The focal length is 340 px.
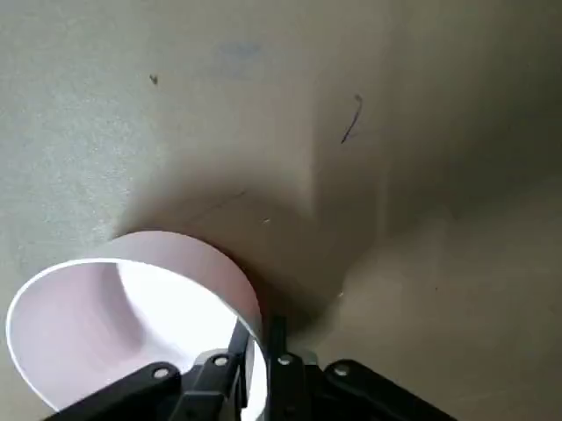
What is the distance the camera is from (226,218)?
168mm

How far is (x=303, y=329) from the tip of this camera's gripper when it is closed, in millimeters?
46

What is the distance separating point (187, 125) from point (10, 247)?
12.6cm

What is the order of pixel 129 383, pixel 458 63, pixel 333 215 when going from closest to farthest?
pixel 129 383 < pixel 458 63 < pixel 333 215

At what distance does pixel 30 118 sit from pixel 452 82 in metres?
0.18

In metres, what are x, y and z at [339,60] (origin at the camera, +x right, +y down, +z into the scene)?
(0.023, -0.061, 0.135)

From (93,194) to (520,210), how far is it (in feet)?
0.67

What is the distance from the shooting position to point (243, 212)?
166mm

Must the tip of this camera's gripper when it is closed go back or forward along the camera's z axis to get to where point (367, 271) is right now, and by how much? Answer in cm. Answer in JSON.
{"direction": "forward", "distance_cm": 2.0}

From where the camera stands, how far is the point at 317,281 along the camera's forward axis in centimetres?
18.0

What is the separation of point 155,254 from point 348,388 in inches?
3.45

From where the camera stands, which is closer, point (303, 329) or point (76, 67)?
point (76, 67)

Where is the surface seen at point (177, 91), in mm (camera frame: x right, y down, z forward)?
(-44, -51, 144)

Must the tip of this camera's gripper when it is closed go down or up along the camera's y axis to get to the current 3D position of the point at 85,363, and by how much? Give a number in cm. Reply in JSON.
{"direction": "down", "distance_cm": 2.3}

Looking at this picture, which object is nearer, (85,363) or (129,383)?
(129,383)

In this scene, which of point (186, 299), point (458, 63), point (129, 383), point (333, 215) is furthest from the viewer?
point (186, 299)

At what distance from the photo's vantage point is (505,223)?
0.522 ft

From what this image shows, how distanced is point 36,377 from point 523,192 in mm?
235

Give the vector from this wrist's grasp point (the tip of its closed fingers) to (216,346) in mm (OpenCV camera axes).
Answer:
(-30, 24, 42)

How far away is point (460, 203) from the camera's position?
157 mm

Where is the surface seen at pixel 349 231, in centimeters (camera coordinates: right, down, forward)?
(3.3, 0.9, 16.6)

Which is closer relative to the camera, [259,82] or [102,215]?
[259,82]

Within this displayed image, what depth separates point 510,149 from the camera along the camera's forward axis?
0.475 feet

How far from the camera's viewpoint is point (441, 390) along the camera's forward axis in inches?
8.21

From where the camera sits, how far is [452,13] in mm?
125

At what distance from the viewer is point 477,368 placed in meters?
0.20

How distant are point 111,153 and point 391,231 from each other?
0.14m
